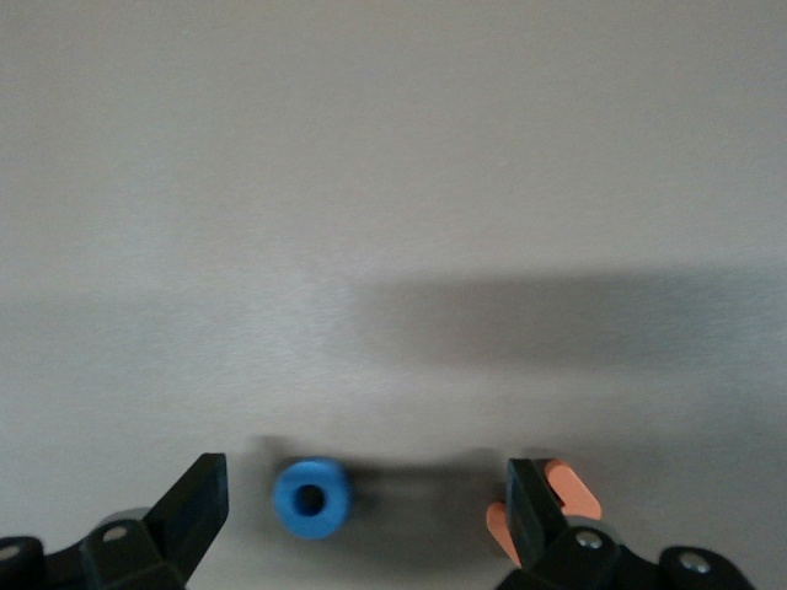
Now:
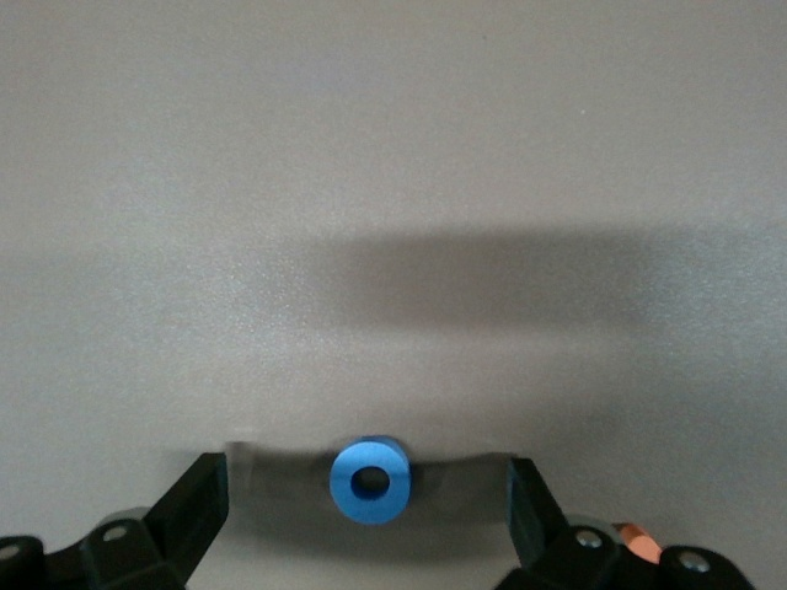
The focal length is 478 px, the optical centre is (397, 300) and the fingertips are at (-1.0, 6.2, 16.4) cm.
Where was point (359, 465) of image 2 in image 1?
[300, 483]
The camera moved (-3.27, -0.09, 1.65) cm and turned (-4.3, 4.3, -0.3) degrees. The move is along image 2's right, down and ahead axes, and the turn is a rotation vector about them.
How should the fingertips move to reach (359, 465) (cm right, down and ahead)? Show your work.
In image 1: (300, 483)
Lens distortion: small
Without the rotation = (300, 483) rotated by (4.3, -4.3, 0.3) degrees = (264, 445)
Disparity in x = 264 - 359 = -95 px
Pixels from centre = 264 - 397 = -133 px
Depth = (focal length * move right - pixels from centre * move ahead) / disparity = (478 * (-3.27) - (-133) * 1.65) / (-95) = (-1563.06 - (-219.45)) / (-95) = -1343.61 / (-95) = 14.1 cm
Right of the camera = (x - centre x) * depth / focal length = (359 - 397) * 14.1 / 478 = -1.1 cm
Down from the camera = (y - centre y) * depth / focal length = (465 - 300) * 14.1 / 478 = 4.9 cm
Offset = (right, down, depth) - fingertips = (-1.1, 4.9, 14.1) - (-1.0, 6.2, 16.4) = (-0.1, -1.3, -2.3) cm
Between the fingers? maybe
